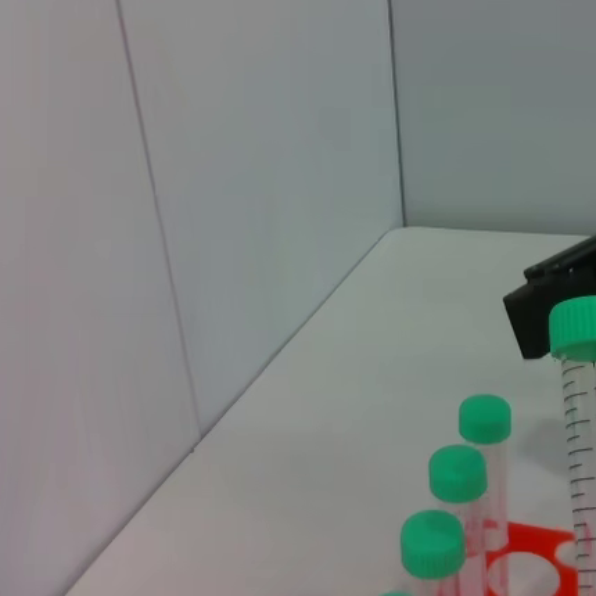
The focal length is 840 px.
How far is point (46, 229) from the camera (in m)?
0.375
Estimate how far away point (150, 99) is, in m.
0.435
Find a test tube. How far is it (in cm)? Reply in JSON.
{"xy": [433, 544], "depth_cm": 26.5}
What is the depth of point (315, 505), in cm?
46.0
